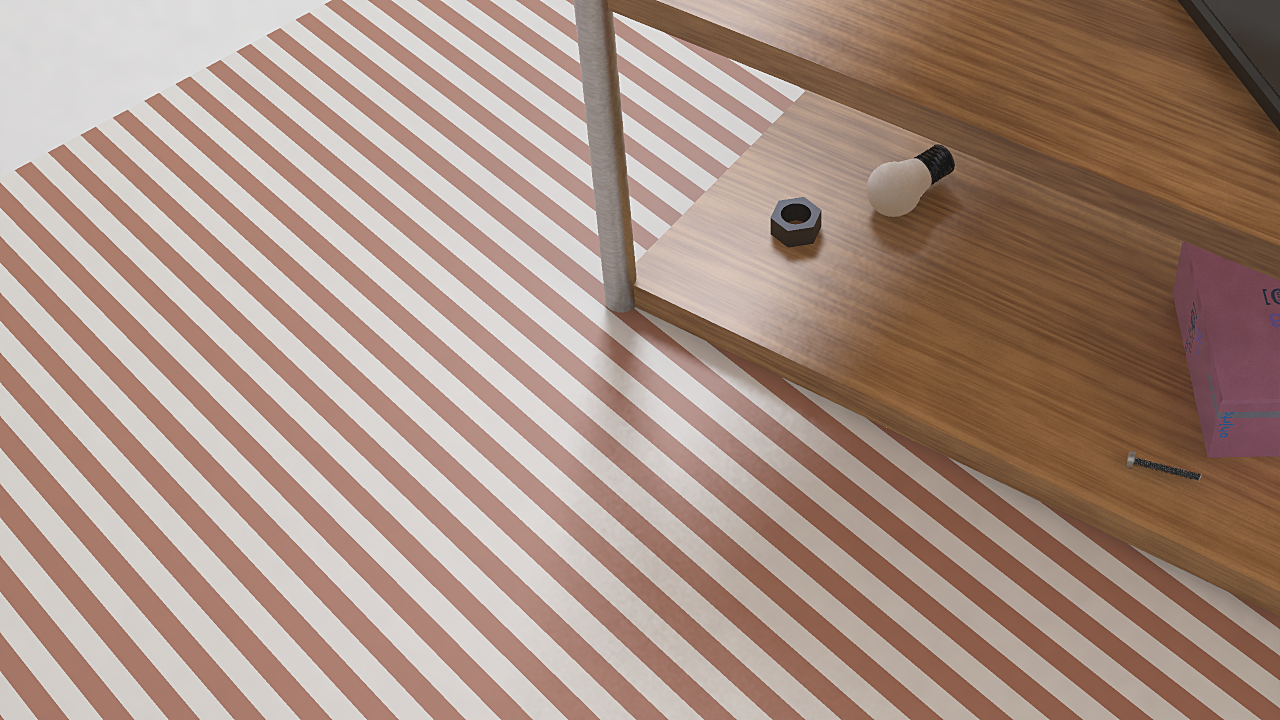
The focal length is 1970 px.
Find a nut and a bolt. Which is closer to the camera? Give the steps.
Nut: at (795, 213), depth: about 70.9 cm
Bolt: at (1160, 467), depth: about 62.1 cm
Comparison: 62.1 < 70.9
Closer: bolt
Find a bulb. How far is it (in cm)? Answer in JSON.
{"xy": [907, 180], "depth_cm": 69.6}
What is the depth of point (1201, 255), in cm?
64.9
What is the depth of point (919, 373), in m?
0.658
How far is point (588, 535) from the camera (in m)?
0.637
